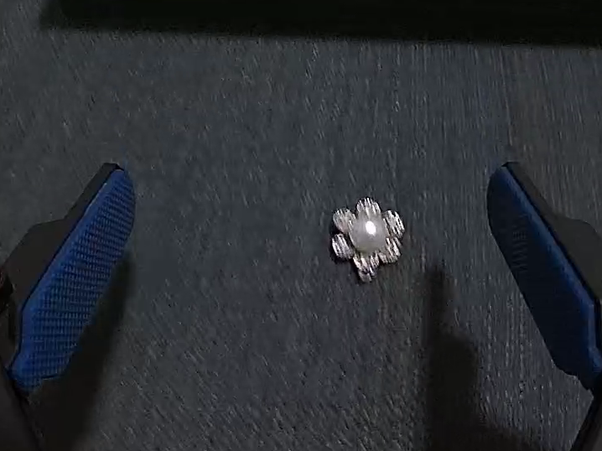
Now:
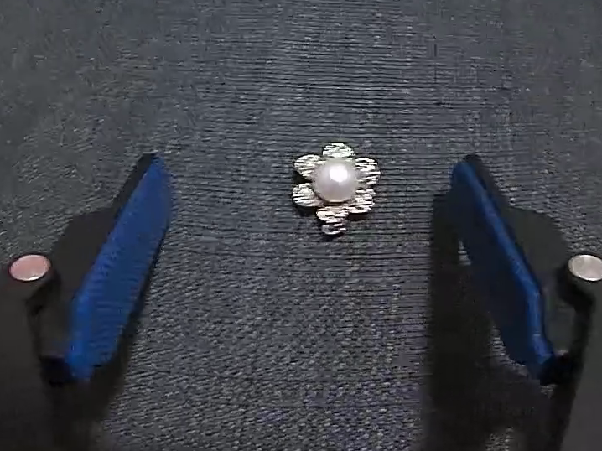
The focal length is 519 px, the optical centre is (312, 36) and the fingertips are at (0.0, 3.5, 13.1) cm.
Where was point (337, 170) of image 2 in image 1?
[368, 224]
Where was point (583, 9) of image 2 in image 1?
[580, 71]
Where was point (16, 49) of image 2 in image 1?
[66, 114]
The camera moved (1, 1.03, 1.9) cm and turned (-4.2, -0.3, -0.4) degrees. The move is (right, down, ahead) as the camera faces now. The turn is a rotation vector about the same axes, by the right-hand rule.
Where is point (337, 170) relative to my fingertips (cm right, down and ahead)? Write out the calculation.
Same point in image 1: (368, 224)
Lens distortion: too large to triangulate
Depth by eye: about 11.9 cm
Right of the camera = (x - centre x) * depth / focal length = (337 - 312) * 11.9 / 519 = 0.6 cm
Down from the camera = (y - centre y) * depth / focal length = (170 - 36) * 11.9 / 519 = 3.1 cm
From the fingertips = (right, down, depth) - fingertips = (0.6, 3.1, 11.9) - (0.0, 3.5, 13.1) = (0.6, -0.4, -1.2) cm
Would the fingertips close on that exact spot? yes
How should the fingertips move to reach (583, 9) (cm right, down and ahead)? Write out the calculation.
Same point in image 1: (580, 71)
Lens distortion: too large to triangulate
Depth by eye: about 17.0 cm
Right of the camera: about 9.9 cm
Down from the camera: about -1.0 cm
From the fingertips = (right, down, depth) - fingertips = (9.9, -1.0, 17.0) - (0.0, 3.5, 13.1) = (9.9, -4.5, 3.9) cm
Would the fingertips close on that exact spot? no
